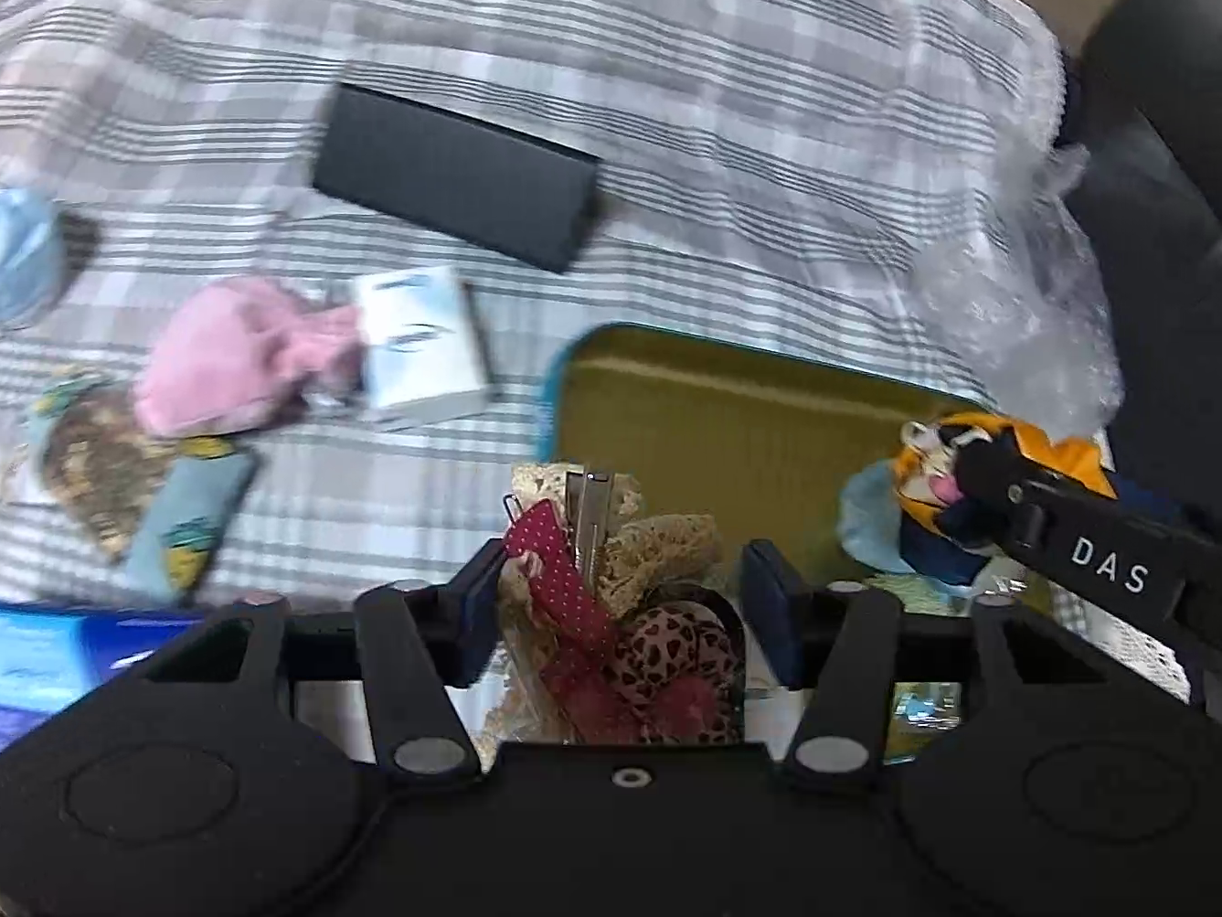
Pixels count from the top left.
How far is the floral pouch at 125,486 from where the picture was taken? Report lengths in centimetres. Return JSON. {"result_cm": 23.0}
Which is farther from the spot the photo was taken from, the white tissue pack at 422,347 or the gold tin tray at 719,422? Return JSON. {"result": "gold tin tray"}
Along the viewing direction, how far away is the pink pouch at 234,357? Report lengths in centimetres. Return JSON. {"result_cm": 24.9}
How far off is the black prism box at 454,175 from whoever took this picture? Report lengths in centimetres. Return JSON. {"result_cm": 35.0}
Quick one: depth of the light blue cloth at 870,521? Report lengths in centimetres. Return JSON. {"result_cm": 33.3}
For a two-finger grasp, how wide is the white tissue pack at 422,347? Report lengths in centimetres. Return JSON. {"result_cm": 5.3}
